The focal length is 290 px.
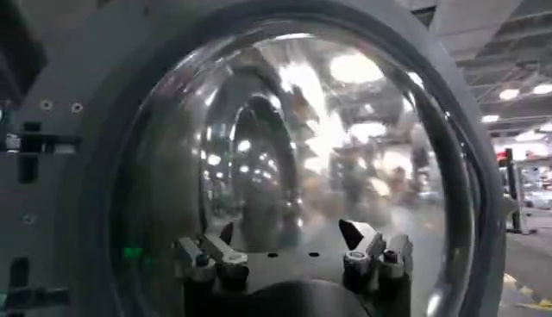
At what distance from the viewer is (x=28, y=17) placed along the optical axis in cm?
23.3

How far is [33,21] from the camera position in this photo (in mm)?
236

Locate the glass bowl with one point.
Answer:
[293, 146]
